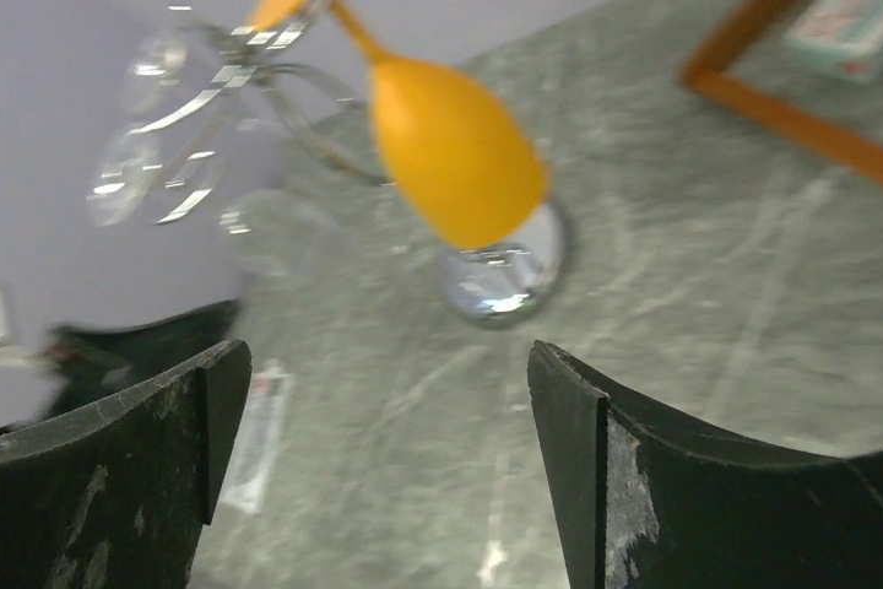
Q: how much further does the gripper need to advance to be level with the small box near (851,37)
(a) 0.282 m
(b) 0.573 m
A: (a)
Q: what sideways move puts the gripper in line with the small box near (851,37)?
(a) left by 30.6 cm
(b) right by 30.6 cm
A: (b)
